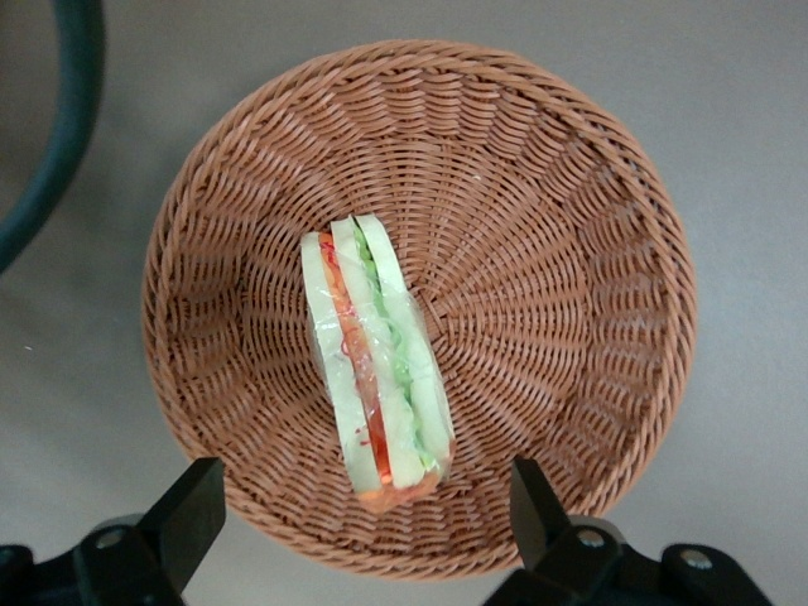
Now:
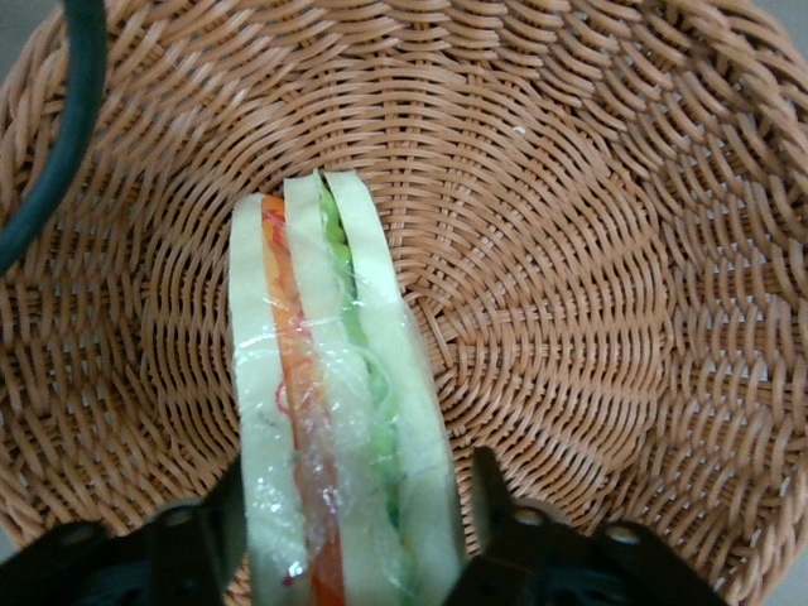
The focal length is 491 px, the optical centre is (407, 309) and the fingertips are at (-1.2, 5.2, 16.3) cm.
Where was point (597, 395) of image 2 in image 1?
[542, 346]
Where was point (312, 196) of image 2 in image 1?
[349, 232]
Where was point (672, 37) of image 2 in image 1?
[556, 125]
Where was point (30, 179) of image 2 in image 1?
[187, 236]
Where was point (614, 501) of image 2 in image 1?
[563, 419]
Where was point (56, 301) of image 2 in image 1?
[196, 306]
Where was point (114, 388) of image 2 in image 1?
[229, 361]
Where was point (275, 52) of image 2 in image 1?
[320, 143]
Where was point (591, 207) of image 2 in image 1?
[527, 224]
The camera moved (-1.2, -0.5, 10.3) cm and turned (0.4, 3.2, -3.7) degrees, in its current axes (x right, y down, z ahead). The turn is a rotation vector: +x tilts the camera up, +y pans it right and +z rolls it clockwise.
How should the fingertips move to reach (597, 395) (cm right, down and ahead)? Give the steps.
Same point in image 1: (542, 346)
Lens distortion: small
Without the rotation = (542, 346) rotated by (-0.4, -3.2, 3.7) degrees = (510, 357)
Disparity in x = 510 - 597 = -87 px
Pixels from centre = 510 - 407 = 103 px
Depth = (focal length * move right - pixels from centre * move ahead) / disparity = (491 * (-1.2) - 103 * 10.3) / (-87) = (-589.2 - 1060.9) / (-87) = -1650.1 / (-87) = 19.0 cm
Right of the camera = (x - centre x) * depth / focal length = (597 - 407) * 19.0 / 491 = 7.4 cm
Down from the camera = (y - centre y) * depth / focal length = (395 - 309) * 19.0 / 491 = 3.3 cm
From the fingertips = (right, down, depth) - fingertips = (7.4, 3.3, 19.0) - (-1.2, 5.2, 16.3) = (8.6, -1.9, 2.7) cm
If I closed now, would that point be between the fingertips? no
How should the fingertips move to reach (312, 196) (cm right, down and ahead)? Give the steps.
Same point in image 1: (349, 232)
Lens distortion: small
Without the rotation = (349, 232) rotated by (-0.4, -3.2, 3.7) degrees = (326, 230)
Disparity in y = 230 - 196 = 34 px
Pixels from centre = 230 - 309 = -79 px
Depth = (focal length * move down - pixels from centre * move ahead) / disparity = (491 * (-0.5) - (-79) * 10.3) / 34 = (-245.5 - (-813.7)) / 34 = 568.2 / 34 = 16.7 cm
Right of the camera = (x - centre x) * depth / focal length = (312 - 407) * 16.7 / 491 = -3.2 cm
Down from the camera = (y - centre y) * depth / focal length = (196 - 309) * 16.7 / 491 = -3.8 cm
From the fingertips = (right, down, depth) - fingertips = (-3.2, -3.8, 16.7) - (-1.2, 5.2, 16.3) = (-2.0, -9.0, 0.4) cm
If I closed now, would that point be between the fingertips? no
